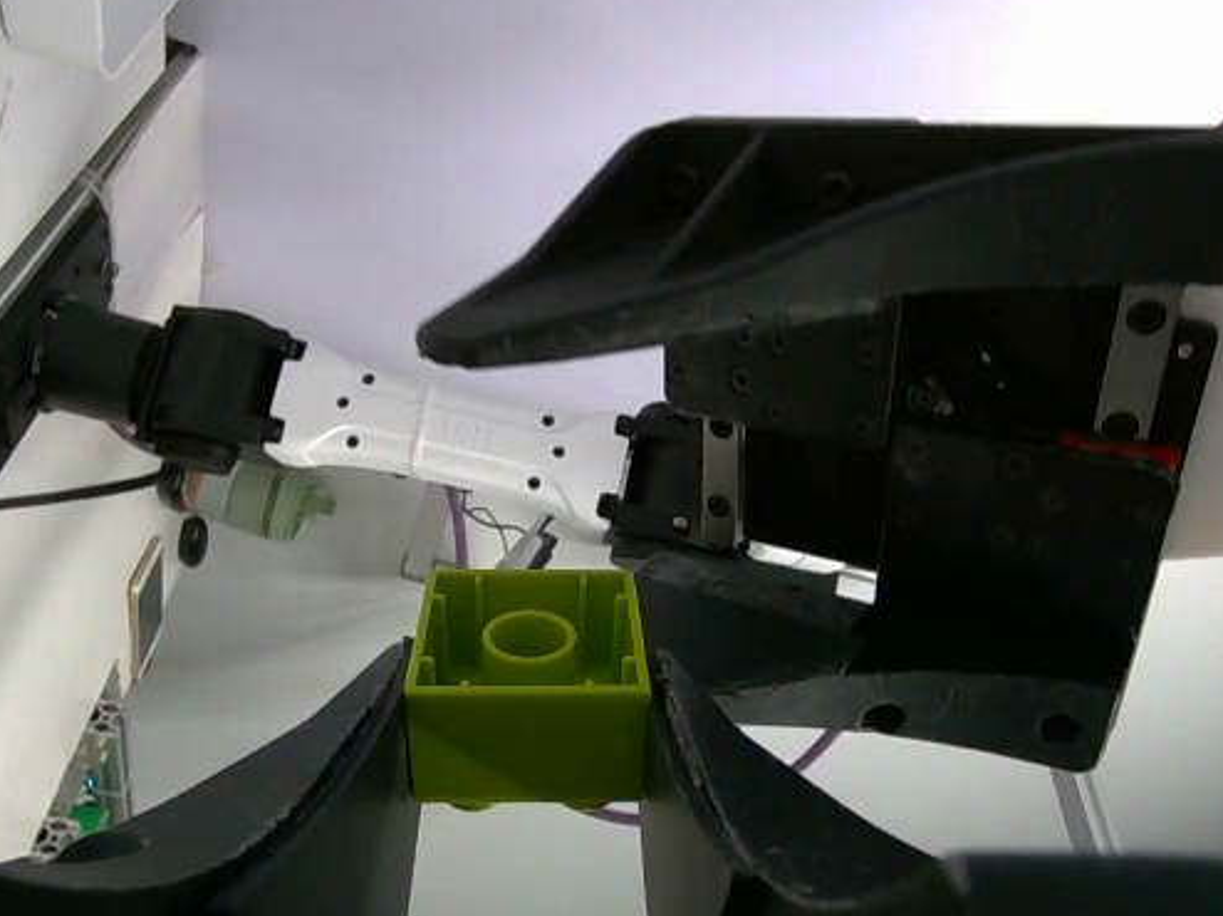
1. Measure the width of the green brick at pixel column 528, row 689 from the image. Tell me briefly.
Approximately 1.2 inches.
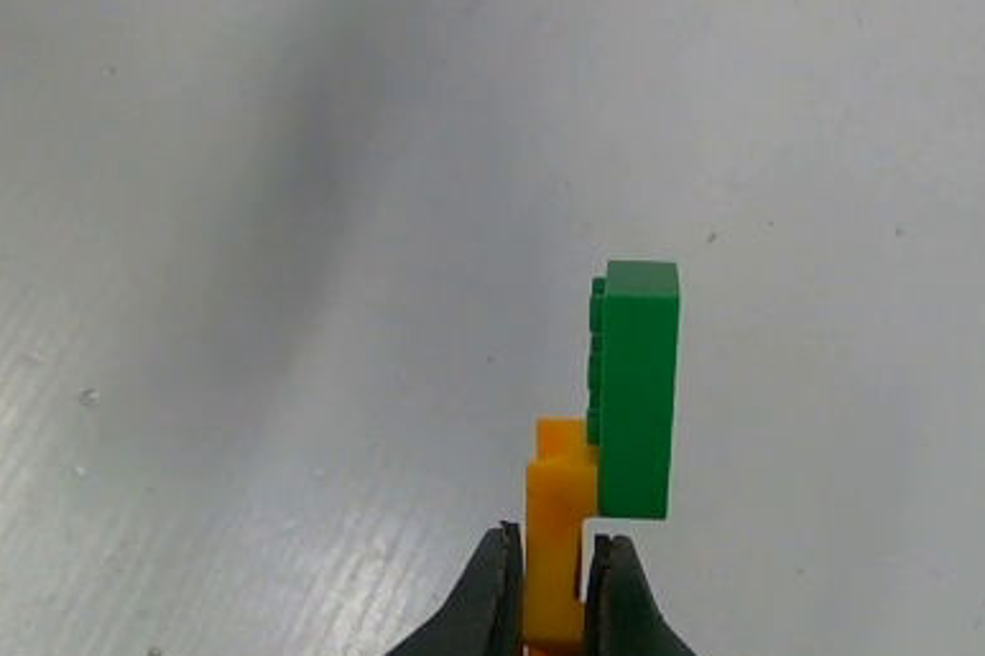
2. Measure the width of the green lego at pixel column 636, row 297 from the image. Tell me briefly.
Approximately 0.4 inches.
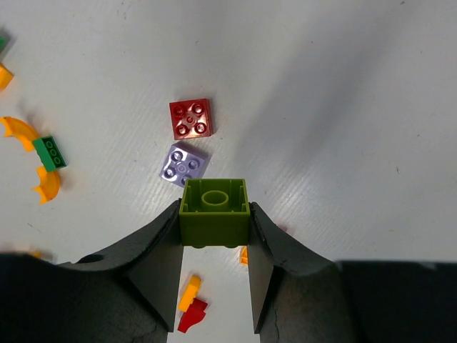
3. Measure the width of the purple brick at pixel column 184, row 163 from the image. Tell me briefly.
Approximately 1.4 inches.
